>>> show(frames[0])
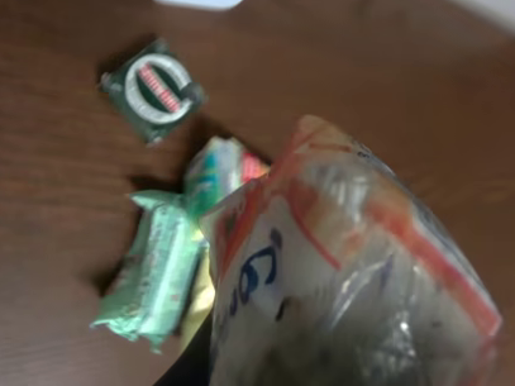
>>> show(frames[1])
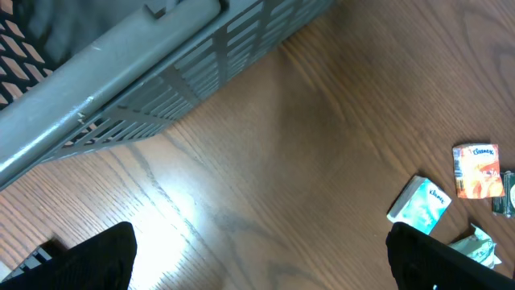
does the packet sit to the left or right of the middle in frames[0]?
left
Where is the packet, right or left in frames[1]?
right
